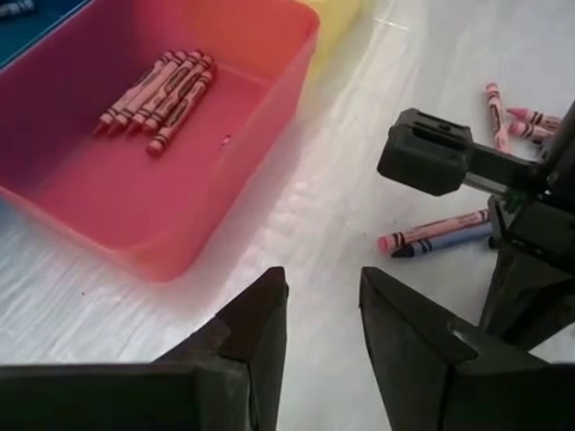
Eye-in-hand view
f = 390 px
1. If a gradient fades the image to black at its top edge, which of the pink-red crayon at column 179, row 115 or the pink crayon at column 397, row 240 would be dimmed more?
the pink-red crayon
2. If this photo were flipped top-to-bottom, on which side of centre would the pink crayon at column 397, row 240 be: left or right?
right
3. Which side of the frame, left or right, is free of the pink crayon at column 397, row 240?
left
